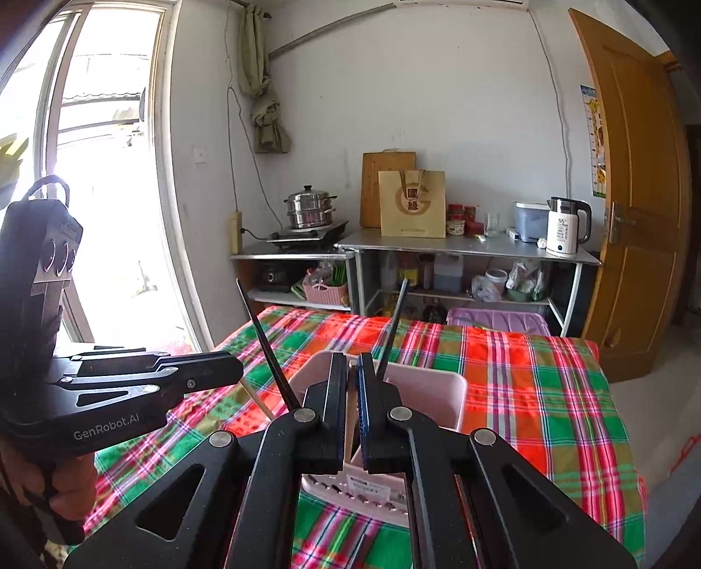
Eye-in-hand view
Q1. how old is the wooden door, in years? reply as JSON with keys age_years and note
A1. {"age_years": null, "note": "can't tell the door's age from a photo"}

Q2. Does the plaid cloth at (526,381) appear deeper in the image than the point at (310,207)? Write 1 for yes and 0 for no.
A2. 0

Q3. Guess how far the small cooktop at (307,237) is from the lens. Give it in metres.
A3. 1.252 m

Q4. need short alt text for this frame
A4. Gripper over a plaid-covered table in a kitchen

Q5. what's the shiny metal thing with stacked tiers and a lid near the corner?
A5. It's a stainless steel steamer pot.

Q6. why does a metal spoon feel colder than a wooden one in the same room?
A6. Metal conducts heat away from your hand faster than wood does.

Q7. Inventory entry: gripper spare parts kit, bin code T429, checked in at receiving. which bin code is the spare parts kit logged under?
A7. Bin code T429

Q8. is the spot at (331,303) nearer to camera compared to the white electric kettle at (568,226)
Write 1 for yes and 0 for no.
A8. 0

